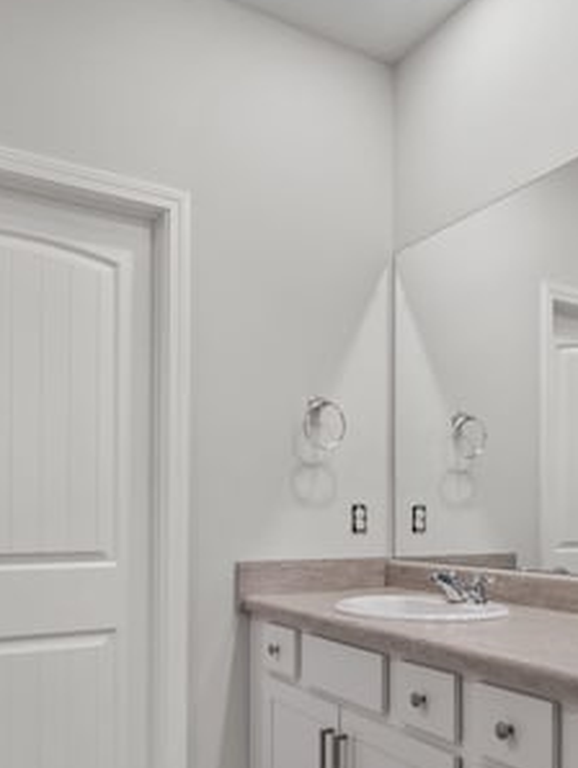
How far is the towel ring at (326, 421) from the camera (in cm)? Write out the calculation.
Edges: (323, 396), (324, 452)
Real size ≈ 17.3 cm
Apparent size = √((324 − 323)² + (452 − 396)²) = 56 px
Focal length ≈ 770 px
Distance = focal length × real size ÷ apparent size = 770 × 17.3 ÷ 56 = 237.9 cm
